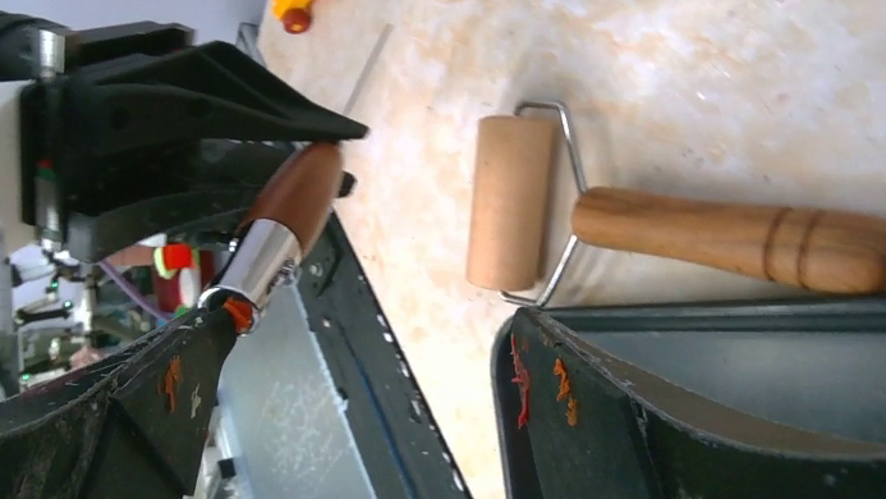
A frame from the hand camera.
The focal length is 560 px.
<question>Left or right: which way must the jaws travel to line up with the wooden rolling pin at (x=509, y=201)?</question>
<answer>right</answer>
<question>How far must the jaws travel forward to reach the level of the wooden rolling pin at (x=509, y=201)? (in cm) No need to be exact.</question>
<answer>13</answer>
